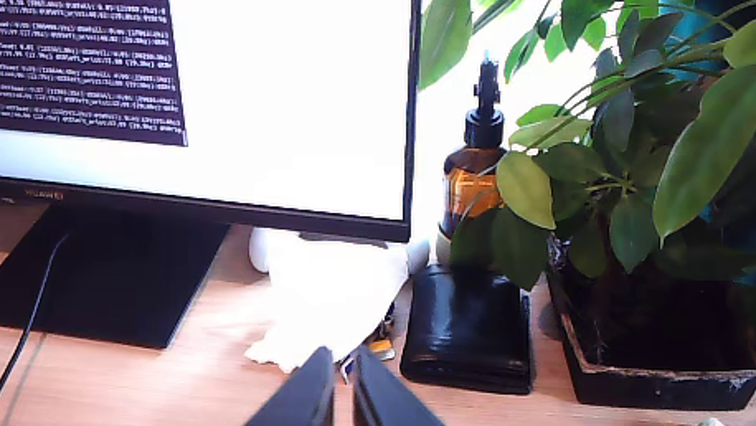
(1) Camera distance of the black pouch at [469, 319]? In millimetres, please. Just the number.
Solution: 566
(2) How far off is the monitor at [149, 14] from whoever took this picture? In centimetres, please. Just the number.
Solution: 46.3
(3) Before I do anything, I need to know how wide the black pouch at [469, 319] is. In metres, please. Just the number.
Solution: 0.088
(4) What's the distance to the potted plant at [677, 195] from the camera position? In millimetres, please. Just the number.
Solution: 264
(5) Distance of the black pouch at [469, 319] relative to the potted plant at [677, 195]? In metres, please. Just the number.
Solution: 0.315
